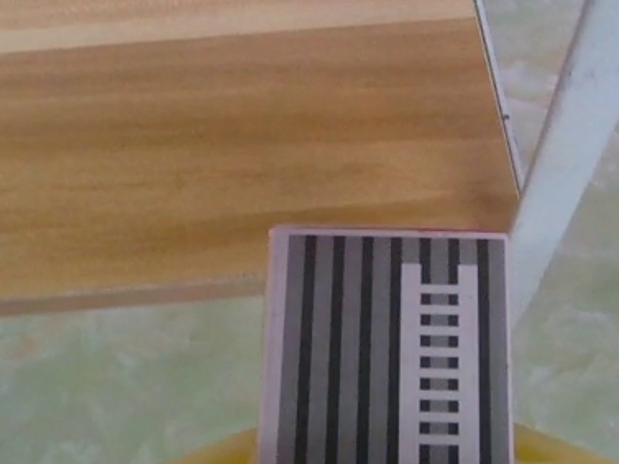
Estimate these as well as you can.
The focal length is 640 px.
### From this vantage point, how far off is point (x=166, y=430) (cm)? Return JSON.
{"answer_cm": 30.0}

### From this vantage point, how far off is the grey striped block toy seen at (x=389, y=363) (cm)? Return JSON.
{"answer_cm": 6.6}

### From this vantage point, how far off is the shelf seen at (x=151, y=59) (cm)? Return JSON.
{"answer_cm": 18.7}

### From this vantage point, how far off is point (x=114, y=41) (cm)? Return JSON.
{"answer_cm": 19.2}

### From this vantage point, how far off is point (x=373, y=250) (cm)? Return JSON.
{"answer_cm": 7.0}

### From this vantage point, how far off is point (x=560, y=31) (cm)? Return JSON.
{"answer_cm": 38.5}

